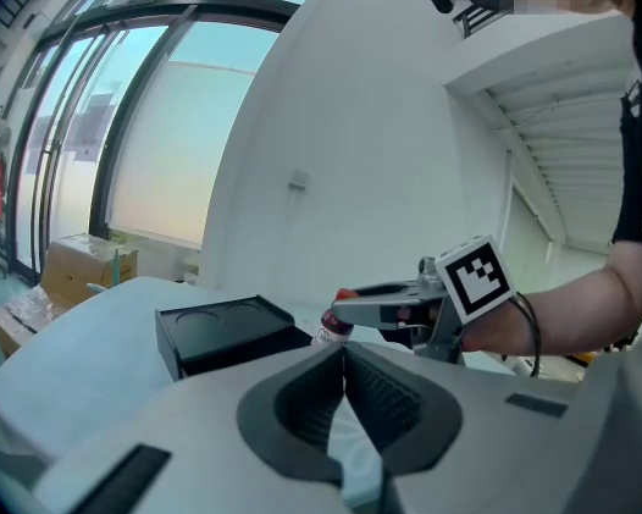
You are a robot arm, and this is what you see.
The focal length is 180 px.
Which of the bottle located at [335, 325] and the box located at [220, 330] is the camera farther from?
box

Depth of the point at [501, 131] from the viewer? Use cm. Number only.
103.9

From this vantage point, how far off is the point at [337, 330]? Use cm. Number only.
21.5

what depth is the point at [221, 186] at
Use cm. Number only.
75.9

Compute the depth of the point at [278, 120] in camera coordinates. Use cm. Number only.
76.8

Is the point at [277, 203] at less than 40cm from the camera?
No

